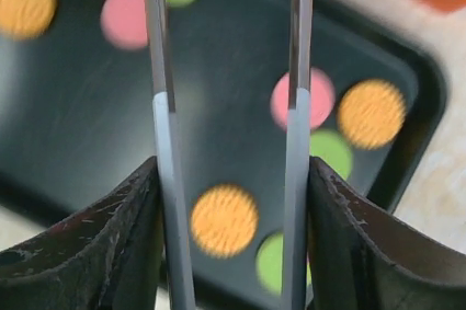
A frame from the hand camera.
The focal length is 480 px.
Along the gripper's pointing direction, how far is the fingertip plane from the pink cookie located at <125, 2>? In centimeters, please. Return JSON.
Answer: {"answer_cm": 19.6}
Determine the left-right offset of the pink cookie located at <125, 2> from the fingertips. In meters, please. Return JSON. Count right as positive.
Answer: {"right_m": -0.086}
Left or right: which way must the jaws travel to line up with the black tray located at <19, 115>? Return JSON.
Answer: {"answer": "left"}
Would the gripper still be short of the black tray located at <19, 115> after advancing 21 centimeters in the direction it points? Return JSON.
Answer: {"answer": false}
